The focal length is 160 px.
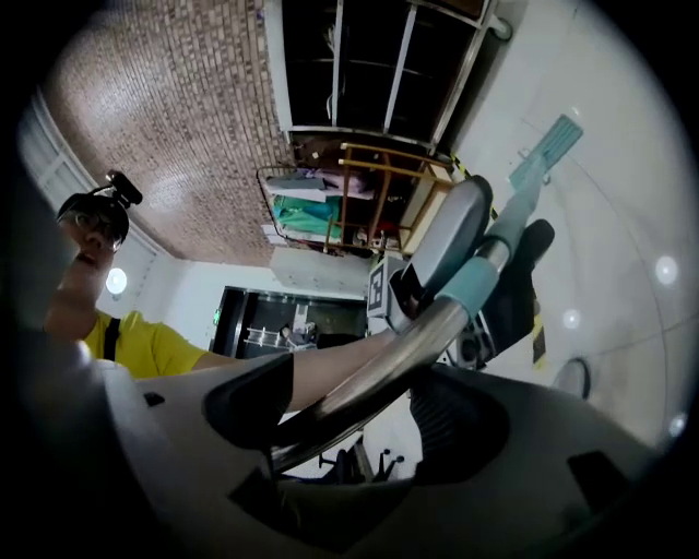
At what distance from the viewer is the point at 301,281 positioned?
2.990m

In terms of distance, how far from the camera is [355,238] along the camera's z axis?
72.77 inches

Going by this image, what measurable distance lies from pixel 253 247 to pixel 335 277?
1655mm

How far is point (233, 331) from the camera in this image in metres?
3.043

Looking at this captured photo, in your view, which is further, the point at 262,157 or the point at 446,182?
the point at 262,157

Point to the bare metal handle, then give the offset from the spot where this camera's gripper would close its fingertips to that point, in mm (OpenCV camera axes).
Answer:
(371,383), offset (16, -7, -43)

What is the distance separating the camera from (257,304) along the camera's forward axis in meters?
3.367

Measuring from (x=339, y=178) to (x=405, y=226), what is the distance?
0.681m

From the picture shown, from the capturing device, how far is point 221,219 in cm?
210.8

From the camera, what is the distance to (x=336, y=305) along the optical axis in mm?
3512

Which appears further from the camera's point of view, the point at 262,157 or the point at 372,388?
the point at 262,157

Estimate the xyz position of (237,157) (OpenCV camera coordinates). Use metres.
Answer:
(-1.151, -1.215, 1.264)

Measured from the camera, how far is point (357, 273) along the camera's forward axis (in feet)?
8.777

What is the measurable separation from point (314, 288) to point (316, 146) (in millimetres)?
2706

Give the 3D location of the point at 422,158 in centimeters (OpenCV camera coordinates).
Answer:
(42.7, -70.8, 81.9)

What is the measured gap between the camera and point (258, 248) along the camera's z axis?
281.5 centimetres

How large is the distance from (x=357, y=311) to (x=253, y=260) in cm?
251.4

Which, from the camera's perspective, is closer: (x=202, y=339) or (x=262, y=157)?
(x=262, y=157)
